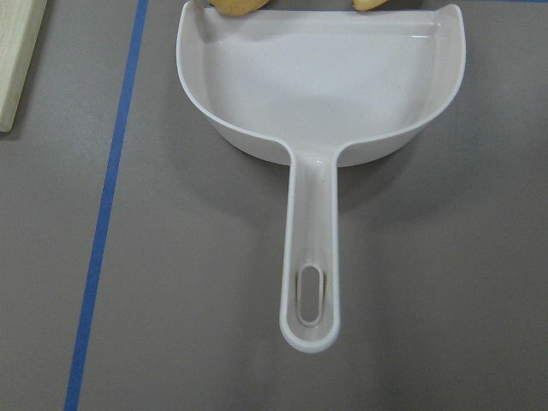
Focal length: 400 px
far object the point at <425, 21> vs the point at <42, 378>:
The point at <425, 21>
the point at <497, 297> camera range:
29.0 centimeters
closer: the point at <396, 225> or the point at <215, 59>:
The point at <396, 225>
depth to the point at <456, 206>:
31.0 centimeters
3D distance between the point at <215, 59> and the point at <497, 297>:
30.1 centimeters
distance camera to the point at <270, 264>:
30.6 centimeters
